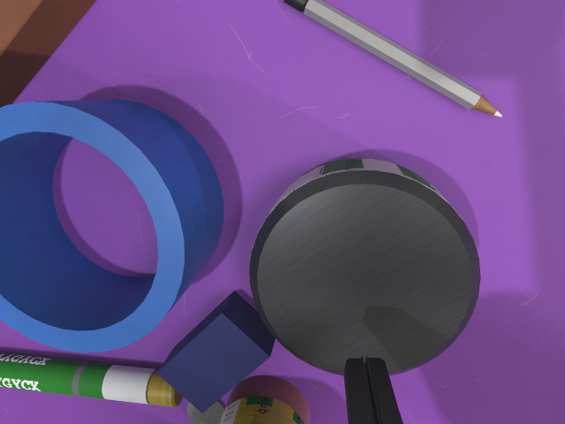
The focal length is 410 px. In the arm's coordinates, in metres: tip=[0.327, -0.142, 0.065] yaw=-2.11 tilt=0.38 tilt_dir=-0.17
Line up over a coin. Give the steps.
Coin: at (208, 415)
Spot straight below the gripper: (360, 316)
Offset right in the picture: about -0.076 m
Offset up in the picture: about -0.085 m
Picture right, in the arm's axes = (cos(yaw), sin(yaw)) = (cos(-2.11), sin(-2.11)) = (-0.513, -0.858)
Picture up, in the arm's axes = (-sin(yaw), cos(yaw)) = (0.858, -0.513)
Move = offset right * picture right + offset up * picture up = -0.076 * (-0.513, -0.858) + (-0.085) * (0.858, -0.513) = (-0.034, 0.109) m
Target = tip + move = (0.327, -0.142) + (-0.034, 0.109) = (0.293, -0.033) m
Distance to move = sqrt((-0.034)^2 + 0.109^2) = 0.114 m
Lined up to begin with (within 0.02 m)? 0.114 >= 0.02, so no
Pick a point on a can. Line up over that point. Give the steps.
Can: at (364, 268)
Spot straight below the gripper: (360, 316)
Offset right in the picture: about 0.001 m
Offset up in the picture: about 0.020 m
Picture right, in the arm's axes = (cos(yaw), sin(yaw)) = (cos(-2.11), sin(-2.11)) = (-0.513, -0.858)
Picture up, in the arm's axes = (-sin(yaw), cos(yaw)) = (0.858, -0.513)
Move = offset right * picture right + offset up * picture up = 0.001 * (-0.513, -0.858) + 0.020 * (0.858, -0.513) = (0.017, -0.011) m
Target = tip + move = (0.327, -0.142) + (0.017, -0.011) = (0.344, -0.153) m
Distance to move = sqrt(0.017^2 + (-0.011)^2) = 0.02025 m
Lined up to begin with (within 0.02 m)? 0.02025 >= 0.02, so no
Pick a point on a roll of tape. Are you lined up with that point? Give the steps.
Roll of tape: at (44, 254)
Spot straight below the gripper: (360, 316)
Offset right in the picture: about -0.141 m
Offset up in the picture: about 0.012 m
Picture right, in the arm's axes = (cos(yaw), sin(yaw)) = (cos(-2.11), sin(-2.11)) = (-0.513, -0.858)
Picture up, in the arm's axes = (-sin(yaw), cos(yaw)) = (0.858, -0.513)
Move = offset right * picture right + offset up * picture up = -0.141 * (-0.513, -0.858) + 0.012 * (0.858, -0.513) = (0.083, 0.115) m
Target = tip + move = (0.327, -0.142) + (0.083, 0.115) = (0.410, -0.027) m
Distance to move = sqrt(0.083^2 + 0.115^2) = 0.142 m
Lined up (within 0.02 m)? 0.142 >= 0.02, so no
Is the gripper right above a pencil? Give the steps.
Pencil: at (394, 54)
Spot straight below the gripper: (360, 316)
Offset right in the picture: about 0.010 m
Offset up in the picture: about 0.094 m
Picture right, in the arm's axes = (cos(yaw), sin(yaw)) = (cos(-2.11), sin(-2.11)) = (-0.513, -0.858)
Picture up, in the arm's axes = (-sin(yaw), cos(yaw)) = (0.858, -0.513)
Move = offset right * picture right + offset up * picture up = 0.010 * (-0.513, -0.858) + 0.094 * (0.858, -0.513) = (0.076, -0.057) m
Target = tip + move = (0.327, -0.142) + (0.076, -0.057) = (0.403, -0.199) m
Distance to move = sqrt(0.076^2 + (-0.057)^2) = 0.095 m
Lined up (within 0.02 m)? 0.095 >= 0.02, so no
